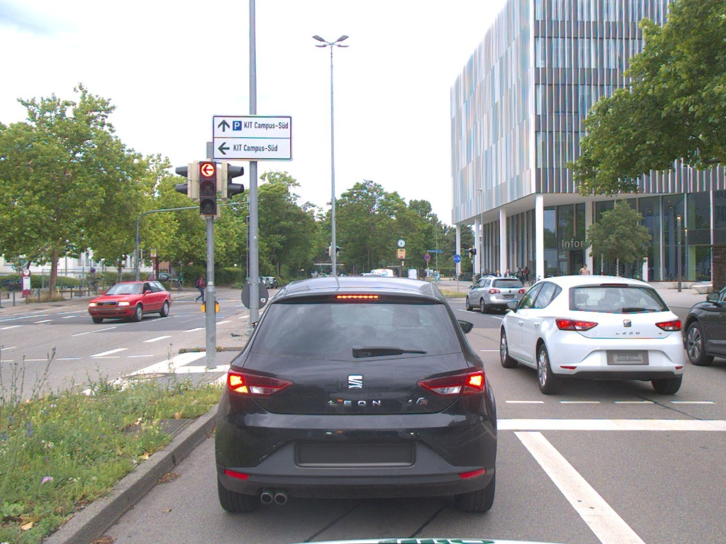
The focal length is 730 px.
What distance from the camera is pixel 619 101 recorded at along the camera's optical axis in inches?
820

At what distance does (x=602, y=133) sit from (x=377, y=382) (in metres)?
19.7

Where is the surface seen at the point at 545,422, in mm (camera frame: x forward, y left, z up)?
(7247, -1819, -1438)

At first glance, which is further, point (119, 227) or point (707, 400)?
point (119, 227)

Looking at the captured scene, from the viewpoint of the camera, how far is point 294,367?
4081 millimetres

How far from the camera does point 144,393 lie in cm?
752

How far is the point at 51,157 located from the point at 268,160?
100 ft

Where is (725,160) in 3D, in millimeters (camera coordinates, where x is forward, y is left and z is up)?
(19795, -10026, 2946)

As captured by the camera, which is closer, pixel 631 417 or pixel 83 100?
pixel 631 417

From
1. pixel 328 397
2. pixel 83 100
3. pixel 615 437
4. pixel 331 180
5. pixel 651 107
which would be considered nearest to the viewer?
pixel 328 397

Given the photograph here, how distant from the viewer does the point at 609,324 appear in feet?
26.3

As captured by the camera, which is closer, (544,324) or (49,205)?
(544,324)

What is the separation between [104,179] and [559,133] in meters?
40.0

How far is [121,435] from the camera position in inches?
236

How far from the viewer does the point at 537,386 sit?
966cm

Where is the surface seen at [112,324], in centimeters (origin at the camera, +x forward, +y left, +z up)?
(2631, 884, -177)

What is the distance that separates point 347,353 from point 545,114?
65288mm

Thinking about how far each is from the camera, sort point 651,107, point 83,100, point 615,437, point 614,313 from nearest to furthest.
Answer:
point 615,437, point 614,313, point 651,107, point 83,100

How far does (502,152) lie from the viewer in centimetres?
7662

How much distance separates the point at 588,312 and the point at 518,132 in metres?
64.1

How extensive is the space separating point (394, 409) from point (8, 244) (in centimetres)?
4602

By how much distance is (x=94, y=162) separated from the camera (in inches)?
1710

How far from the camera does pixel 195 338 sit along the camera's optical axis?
723 inches
